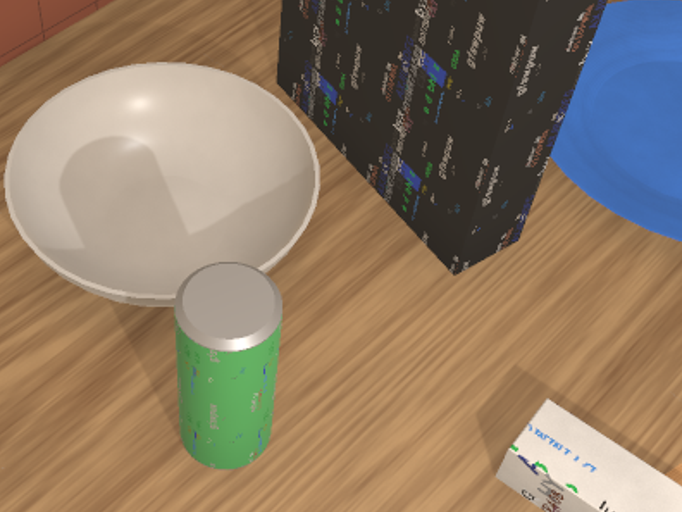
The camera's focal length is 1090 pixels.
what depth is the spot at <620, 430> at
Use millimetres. 658 mm.
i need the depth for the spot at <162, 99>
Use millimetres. 745 mm.
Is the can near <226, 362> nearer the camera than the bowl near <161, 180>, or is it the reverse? The can.
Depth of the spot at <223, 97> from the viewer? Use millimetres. 742 mm.
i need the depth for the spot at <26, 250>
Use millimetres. 695 mm.
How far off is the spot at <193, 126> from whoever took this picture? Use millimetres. 749 mm.
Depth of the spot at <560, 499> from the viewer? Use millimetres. 601 mm.
